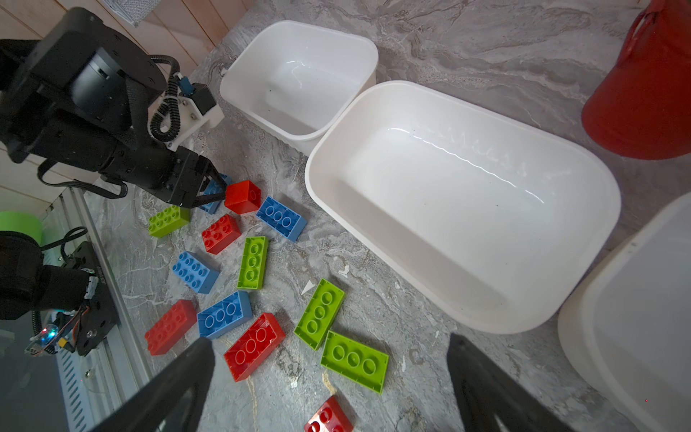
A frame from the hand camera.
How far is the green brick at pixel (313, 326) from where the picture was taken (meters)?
From the viewpoint of this photo, the green brick at pixel (313, 326) is 0.268 m away.
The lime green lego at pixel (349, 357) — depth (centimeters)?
In camera coordinates, the lime green lego at pixel (349, 357) has a depth of 24.4 cm.
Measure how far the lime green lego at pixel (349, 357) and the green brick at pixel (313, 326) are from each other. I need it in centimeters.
The vector from the lime green lego at pixel (349, 357) to the green brick at pixel (313, 326) has a length of 4.9 cm.
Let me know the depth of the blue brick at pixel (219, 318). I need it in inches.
The camera sees the blue brick at pixel (219, 318) at a depth of 11.8 in.
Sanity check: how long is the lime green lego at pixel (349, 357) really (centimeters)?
In real life, the lime green lego at pixel (349, 357) is about 6.4 cm long.
